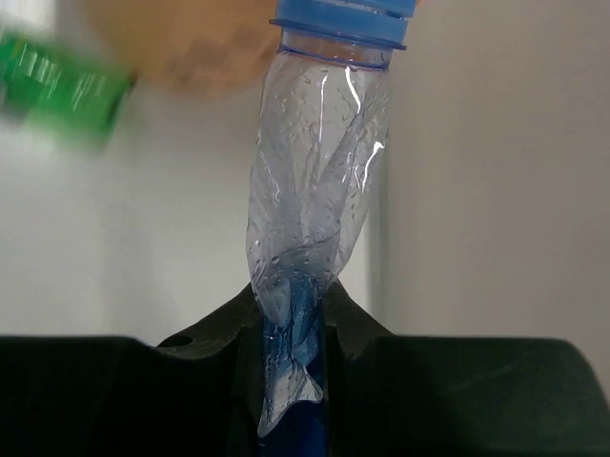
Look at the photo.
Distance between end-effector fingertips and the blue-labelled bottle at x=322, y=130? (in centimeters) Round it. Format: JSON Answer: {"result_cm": 7}
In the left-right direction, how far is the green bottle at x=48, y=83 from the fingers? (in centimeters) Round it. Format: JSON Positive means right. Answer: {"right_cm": -20}
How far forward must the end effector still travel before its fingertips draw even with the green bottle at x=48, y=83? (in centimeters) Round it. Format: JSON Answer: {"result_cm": 18}
